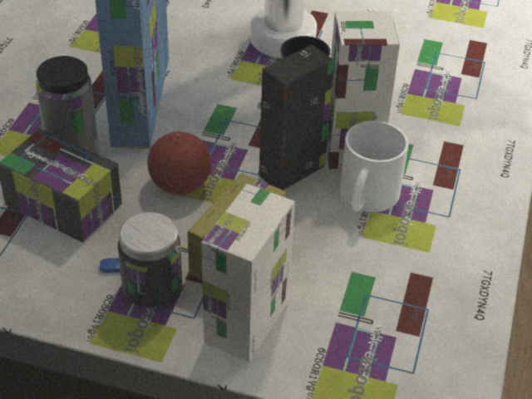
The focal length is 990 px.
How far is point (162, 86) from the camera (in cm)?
145.3
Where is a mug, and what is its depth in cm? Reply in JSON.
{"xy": [369, 175], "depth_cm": 124.4}
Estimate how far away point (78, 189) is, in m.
1.200
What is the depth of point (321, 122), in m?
1.281
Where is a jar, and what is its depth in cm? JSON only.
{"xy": [150, 259], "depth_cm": 110.4}
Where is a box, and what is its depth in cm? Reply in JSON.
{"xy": [360, 74], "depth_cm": 123.5}
